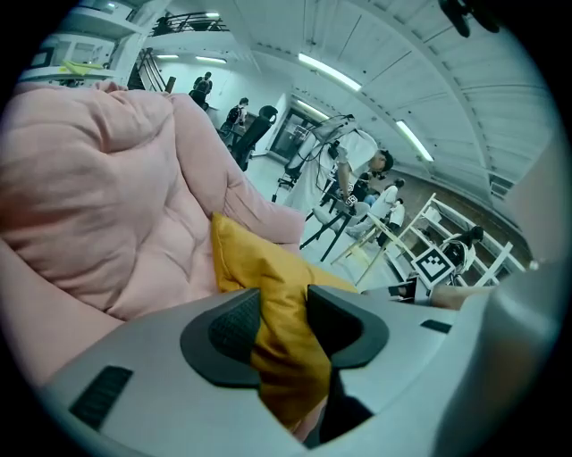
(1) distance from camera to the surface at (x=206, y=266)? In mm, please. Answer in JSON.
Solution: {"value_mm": 333}
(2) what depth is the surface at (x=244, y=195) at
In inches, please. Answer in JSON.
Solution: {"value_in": 18.9}
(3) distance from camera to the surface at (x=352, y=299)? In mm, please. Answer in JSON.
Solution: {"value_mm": 78}
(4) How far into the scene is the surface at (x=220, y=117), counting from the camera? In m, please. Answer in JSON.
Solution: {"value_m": 3.145}
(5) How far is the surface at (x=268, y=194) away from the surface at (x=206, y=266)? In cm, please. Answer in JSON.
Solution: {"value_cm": 216.0}
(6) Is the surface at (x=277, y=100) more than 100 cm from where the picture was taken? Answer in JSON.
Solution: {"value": true}
